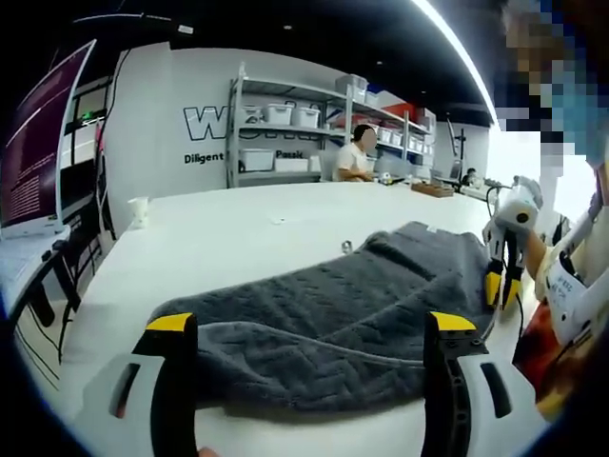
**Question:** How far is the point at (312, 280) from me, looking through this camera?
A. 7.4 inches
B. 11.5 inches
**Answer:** B

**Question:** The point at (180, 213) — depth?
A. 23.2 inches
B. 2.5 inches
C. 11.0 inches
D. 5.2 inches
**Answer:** A

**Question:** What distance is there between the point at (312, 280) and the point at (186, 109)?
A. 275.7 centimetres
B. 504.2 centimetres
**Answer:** A

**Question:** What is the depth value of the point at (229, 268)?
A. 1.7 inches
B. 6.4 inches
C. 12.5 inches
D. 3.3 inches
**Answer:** C

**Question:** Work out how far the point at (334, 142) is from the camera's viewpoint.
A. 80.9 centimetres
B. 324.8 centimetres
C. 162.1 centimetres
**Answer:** B

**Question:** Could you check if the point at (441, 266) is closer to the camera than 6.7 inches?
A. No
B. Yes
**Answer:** A

